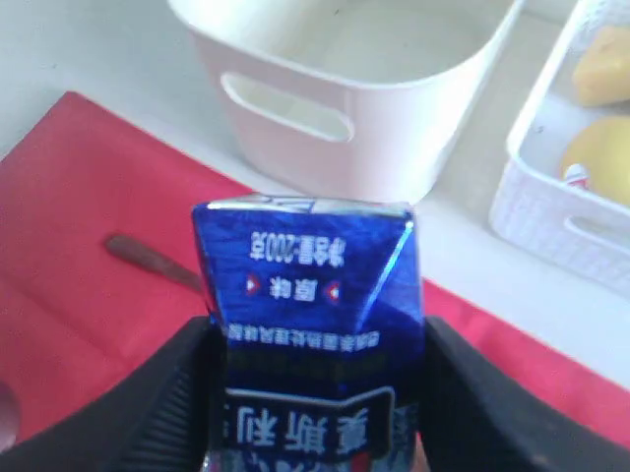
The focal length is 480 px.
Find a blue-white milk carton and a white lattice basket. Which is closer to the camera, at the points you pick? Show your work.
Blue-white milk carton: at (310, 325), depth ~ 9.2 cm
White lattice basket: at (561, 186), depth ~ 24.2 cm
Comparison: 9.2 < 24.2
Closer: blue-white milk carton
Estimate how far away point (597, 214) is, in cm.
24.6
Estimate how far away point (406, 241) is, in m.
0.09
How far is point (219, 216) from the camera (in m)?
0.09
